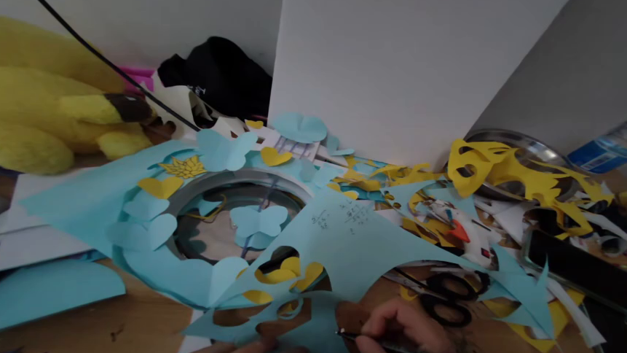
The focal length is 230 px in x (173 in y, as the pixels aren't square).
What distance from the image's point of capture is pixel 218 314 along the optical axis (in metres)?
0.189

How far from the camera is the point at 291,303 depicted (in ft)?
0.642

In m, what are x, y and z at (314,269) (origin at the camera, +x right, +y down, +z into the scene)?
(0.001, 0.101, 0.177)

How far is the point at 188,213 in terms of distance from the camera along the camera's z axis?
237mm

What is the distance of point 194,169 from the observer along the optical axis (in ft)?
0.756

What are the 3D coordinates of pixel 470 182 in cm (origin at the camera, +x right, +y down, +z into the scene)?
(21.1, 1.0, 29.8)

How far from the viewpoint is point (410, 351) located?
0.126 metres

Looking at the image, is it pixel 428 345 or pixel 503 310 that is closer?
pixel 428 345

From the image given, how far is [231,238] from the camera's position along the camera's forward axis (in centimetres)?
21.6

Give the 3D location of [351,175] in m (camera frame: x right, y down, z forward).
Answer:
(0.053, -0.002, 0.321)

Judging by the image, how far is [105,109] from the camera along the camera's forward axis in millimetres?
276

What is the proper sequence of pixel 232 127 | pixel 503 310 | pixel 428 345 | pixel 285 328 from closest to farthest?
pixel 428 345
pixel 285 328
pixel 503 310
pixel 232 127

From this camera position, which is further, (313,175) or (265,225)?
(313,175)

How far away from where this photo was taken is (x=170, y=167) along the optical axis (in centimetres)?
22.9

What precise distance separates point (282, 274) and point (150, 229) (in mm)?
116

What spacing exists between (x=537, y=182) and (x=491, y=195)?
6.3 centimetres

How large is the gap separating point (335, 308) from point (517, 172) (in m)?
0.330

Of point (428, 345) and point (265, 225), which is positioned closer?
point (428, 345)

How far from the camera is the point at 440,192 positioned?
0.318 m

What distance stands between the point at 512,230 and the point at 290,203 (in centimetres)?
30.5

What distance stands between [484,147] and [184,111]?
0.423m

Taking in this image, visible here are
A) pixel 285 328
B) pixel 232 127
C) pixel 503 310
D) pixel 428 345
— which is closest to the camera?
pixel 428 345

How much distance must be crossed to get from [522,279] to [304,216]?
10.78 inches
